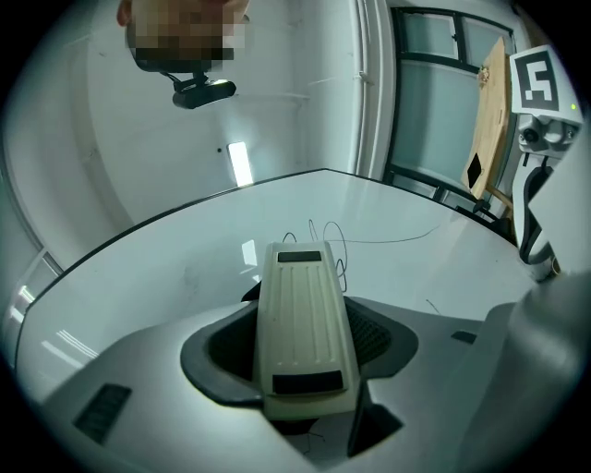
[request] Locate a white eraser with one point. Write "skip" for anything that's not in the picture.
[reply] x=303, y=325
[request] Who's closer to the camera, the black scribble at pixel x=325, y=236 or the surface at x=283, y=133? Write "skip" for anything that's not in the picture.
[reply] black scribble at pixel x=325, y=236
